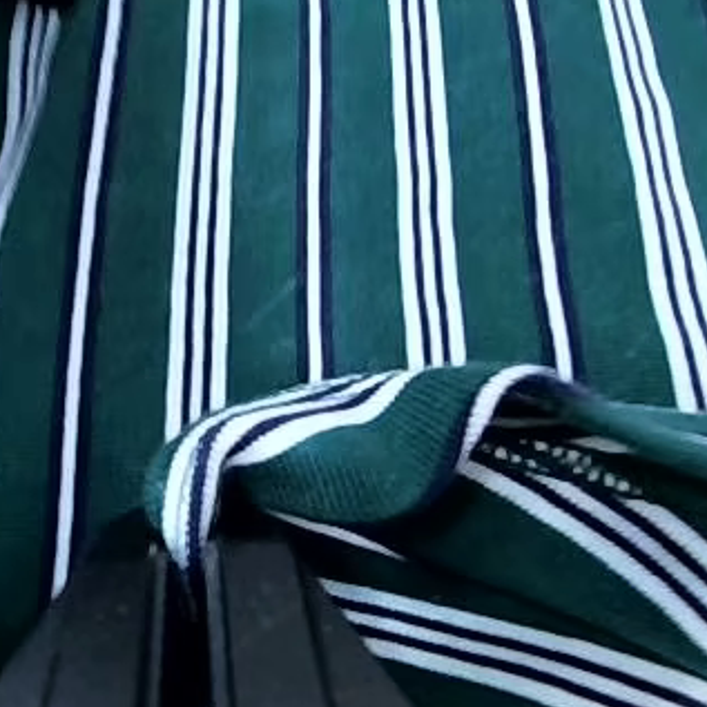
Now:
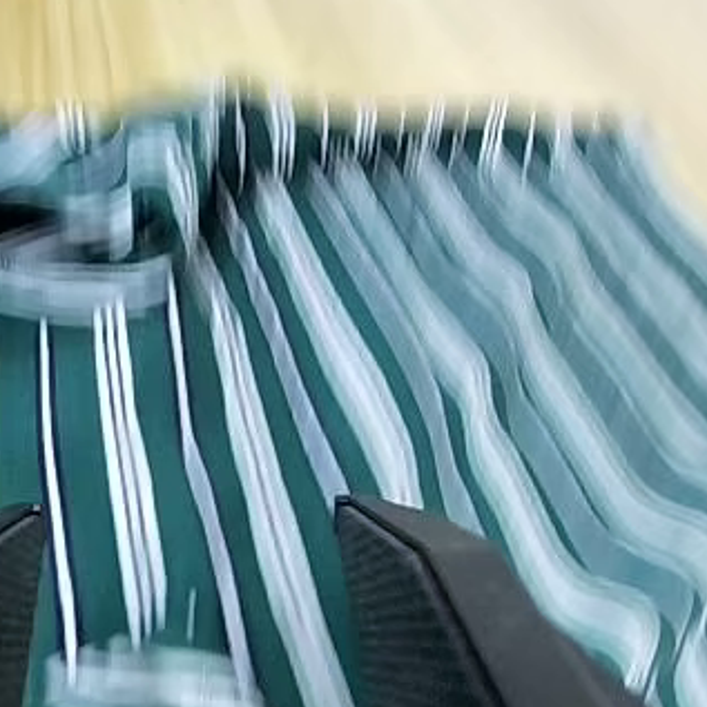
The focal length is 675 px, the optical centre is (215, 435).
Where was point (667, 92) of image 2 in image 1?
out of view
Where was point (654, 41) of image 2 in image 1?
out of view
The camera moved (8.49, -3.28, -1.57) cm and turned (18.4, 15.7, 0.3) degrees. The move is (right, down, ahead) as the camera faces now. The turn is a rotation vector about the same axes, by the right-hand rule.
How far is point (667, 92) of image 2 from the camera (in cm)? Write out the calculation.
Same point in image 1: out of view, so can't triangulate
Depth ≈ 31.6 cm
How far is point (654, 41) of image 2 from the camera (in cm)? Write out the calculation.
Same point in image 1: out of view, so can't triangulate
Depth ≈ 34.9 cm
